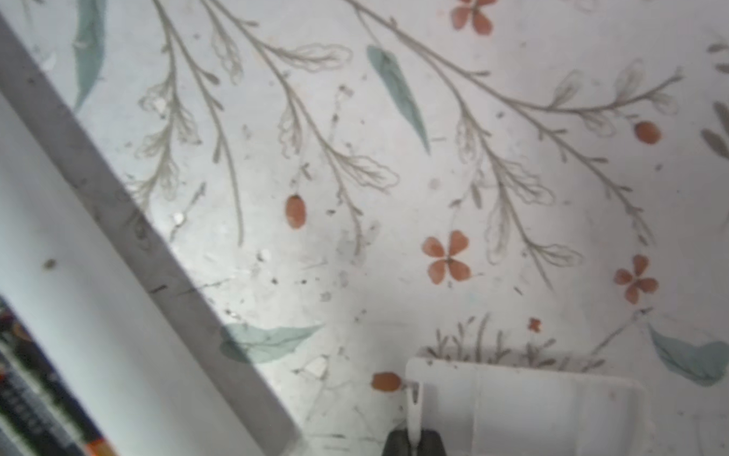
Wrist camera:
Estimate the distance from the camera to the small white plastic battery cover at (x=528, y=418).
3.5 inches.
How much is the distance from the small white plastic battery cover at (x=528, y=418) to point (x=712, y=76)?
4.0 inches.
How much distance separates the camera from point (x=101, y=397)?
3.2 inches.
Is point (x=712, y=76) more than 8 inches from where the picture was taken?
No.
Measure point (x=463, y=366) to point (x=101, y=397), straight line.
3.2 inches.
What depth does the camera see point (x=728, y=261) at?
3.5 inches.
